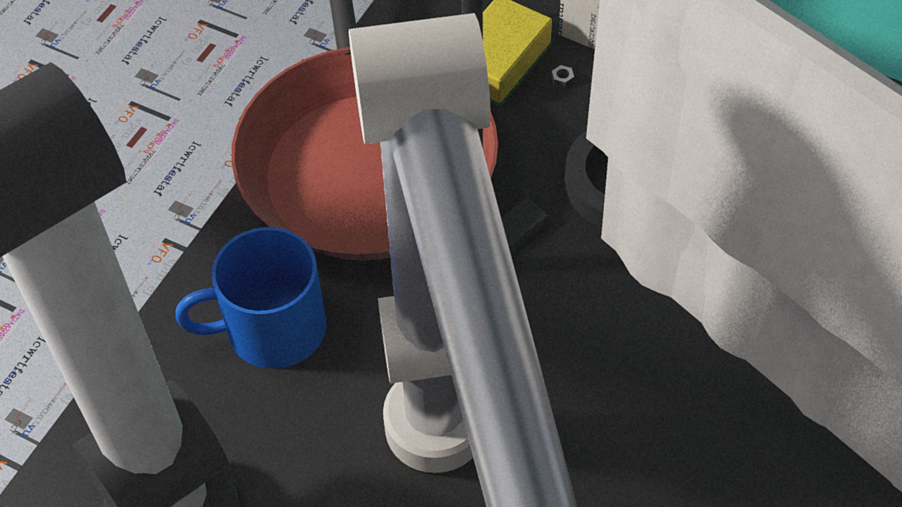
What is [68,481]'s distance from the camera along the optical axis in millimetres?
1131

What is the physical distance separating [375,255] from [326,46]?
1102mm

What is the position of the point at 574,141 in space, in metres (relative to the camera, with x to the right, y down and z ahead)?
(0.113, -0.103, 1.289)

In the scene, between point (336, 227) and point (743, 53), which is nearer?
point (743, 53)

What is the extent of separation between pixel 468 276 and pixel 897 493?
53.6 centimetres

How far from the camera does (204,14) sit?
7.549 feet

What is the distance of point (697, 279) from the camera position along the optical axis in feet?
3.293

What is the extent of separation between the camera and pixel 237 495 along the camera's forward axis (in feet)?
3.647

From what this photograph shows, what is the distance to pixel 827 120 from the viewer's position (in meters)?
0.750

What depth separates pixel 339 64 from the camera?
1.334 meters

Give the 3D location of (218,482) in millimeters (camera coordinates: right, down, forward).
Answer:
(-181, 178, 1090)

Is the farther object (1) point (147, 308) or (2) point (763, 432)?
(1) point (147, 308)

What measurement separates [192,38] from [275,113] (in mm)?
1011

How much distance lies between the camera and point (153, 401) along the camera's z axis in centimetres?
93.6

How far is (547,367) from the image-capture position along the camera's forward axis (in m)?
1.182

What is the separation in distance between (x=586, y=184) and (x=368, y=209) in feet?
0.651

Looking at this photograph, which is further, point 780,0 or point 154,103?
point 154,103
